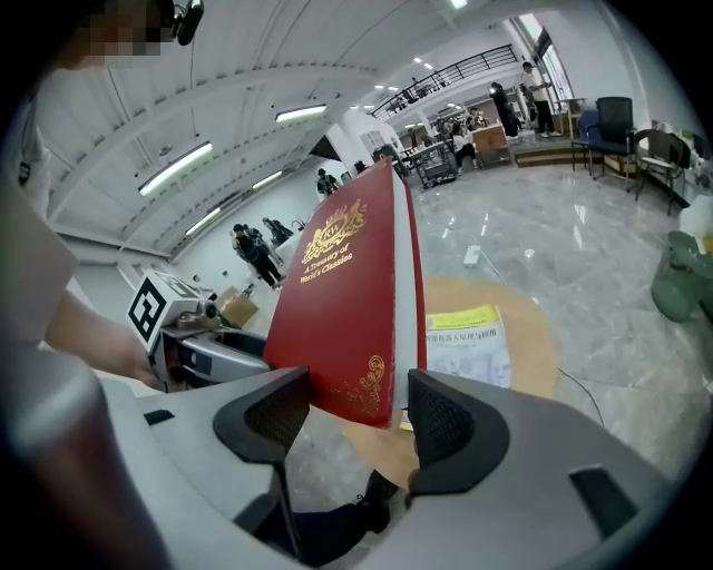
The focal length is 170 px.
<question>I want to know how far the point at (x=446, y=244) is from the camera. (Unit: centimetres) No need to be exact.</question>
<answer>~134 centimetres</answer>
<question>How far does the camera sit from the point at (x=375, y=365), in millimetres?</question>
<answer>~83 millimetres</answer>
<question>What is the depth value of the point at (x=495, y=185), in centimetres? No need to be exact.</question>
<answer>~169 centimetres</answer>
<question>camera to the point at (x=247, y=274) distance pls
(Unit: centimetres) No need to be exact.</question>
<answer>~457 centimetres</answer>
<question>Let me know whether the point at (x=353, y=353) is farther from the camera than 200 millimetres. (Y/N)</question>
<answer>N</answer>
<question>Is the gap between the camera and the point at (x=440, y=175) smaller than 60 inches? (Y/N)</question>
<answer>N</answer>
